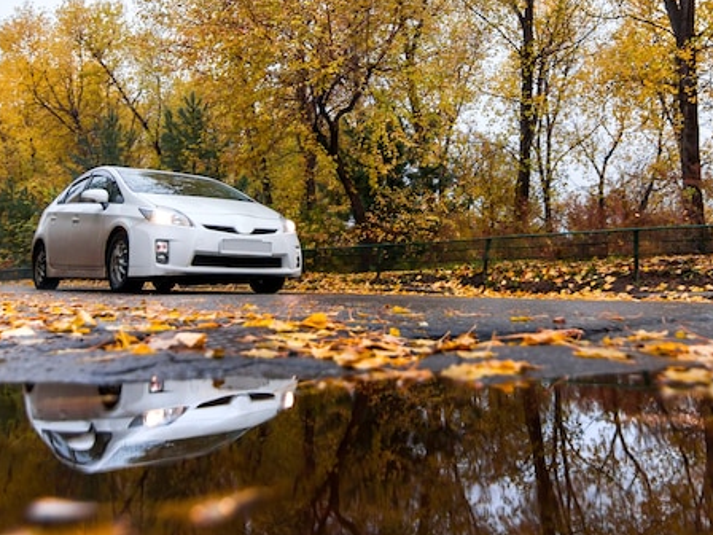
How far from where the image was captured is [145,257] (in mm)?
7281

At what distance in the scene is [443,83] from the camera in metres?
17.0

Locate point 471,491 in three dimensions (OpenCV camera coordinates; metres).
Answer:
(0.23, 0.44, 1.29)

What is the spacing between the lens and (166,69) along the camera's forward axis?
17.2 m

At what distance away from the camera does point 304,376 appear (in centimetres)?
238

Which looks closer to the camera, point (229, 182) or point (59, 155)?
point (229, 182)

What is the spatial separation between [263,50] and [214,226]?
8181 mm

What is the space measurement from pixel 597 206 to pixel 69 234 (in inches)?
522

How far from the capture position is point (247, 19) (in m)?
14.8

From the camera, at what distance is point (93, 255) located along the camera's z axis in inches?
326

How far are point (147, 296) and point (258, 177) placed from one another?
41.7 ft

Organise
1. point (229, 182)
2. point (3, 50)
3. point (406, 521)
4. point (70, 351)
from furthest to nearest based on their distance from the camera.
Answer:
point (3, 50) → point (229, 182) → point (70, 351) → point (406, 521)

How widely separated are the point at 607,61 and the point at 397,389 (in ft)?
76.1

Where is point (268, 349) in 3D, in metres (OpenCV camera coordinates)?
(-0.39, 0.37, 2.94)

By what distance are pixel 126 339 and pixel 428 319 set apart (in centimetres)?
213

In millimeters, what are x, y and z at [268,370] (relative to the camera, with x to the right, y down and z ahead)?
(-335, 389, 2493)

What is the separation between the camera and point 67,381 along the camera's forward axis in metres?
2.28

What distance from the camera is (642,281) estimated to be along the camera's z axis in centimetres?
1079

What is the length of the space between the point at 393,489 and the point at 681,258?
431 inches

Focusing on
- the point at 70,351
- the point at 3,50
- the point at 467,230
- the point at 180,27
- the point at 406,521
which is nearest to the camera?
the point at 406,521

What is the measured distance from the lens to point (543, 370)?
8.31 ft

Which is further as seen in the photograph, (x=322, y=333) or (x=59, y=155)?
(x=59, y=155)

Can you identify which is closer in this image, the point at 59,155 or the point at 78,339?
the point at 78,339
